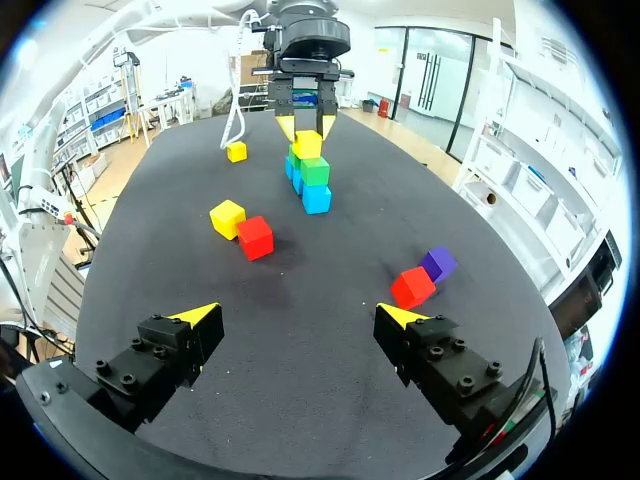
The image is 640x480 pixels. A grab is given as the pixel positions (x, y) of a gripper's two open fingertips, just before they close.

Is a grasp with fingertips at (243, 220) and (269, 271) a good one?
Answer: No

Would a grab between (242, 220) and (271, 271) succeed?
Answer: No

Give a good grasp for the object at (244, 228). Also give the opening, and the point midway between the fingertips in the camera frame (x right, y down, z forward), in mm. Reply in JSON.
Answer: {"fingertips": [[232, 251], [276, 234]], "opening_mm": 53, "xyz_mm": [-56, 10, 224]}

